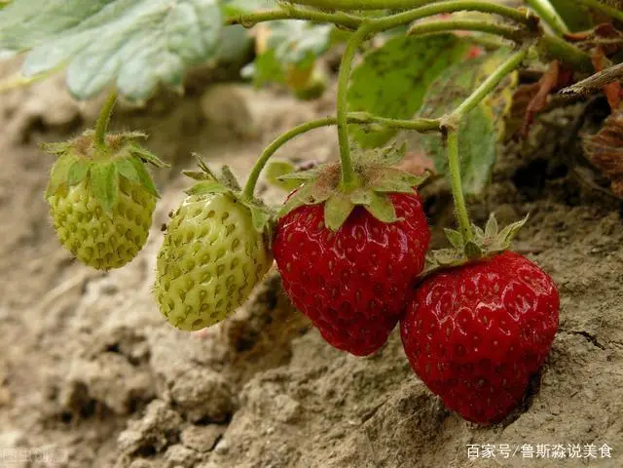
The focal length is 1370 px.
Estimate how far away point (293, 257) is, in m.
0.251
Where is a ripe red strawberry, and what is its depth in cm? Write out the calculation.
Position in the image: (481, 333)
Edges: (444, 402), (526, 259)
Size in pixels = sqrt((526 - 444)**2 + (402 - 259)**2) = 165 px
True size ~ 2.9 cm
Depth = focal length * true size / size in pixels = 1370 * 2.9 / 165 = 24.1 cm
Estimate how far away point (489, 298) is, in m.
0.240
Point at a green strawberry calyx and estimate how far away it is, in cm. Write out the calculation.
Position in the image: (362, 190)
Edges: (284, 204), (428, 175)
Size in pixels = sqrt((428 - 284)**2 + (204 - 175)**2) = 147 px
True size ~ 2.7 cm
Depth = focal length * true size / size in pixels = 1370 * 2.7 / 147 = 25.2 cm
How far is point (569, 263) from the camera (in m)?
0.283
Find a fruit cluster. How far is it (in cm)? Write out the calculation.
Position in the image: (323, 264)
Edges: (51, 178), (553, 334)
Size in pixels = sqrt((553 - 51)**2 + (334 - 178)**2) = 526 px
True size ~ 9.6 cm
Depth = focal length * true size / size in pixels = 1370 * 9.6 / 526 = 25.0 cm
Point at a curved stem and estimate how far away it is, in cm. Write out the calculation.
Position in the image: (326, 124)
Edges: (252, 169), (439, 120)
Size in pixels = sqrt((439 - 252)**2 + (169 - 120)**2) = 193 px
True size ~ 3.6 cm
Depth = focal length * true size / size in pixels = 1370 * 3.6 / 193 = 25.6 cm
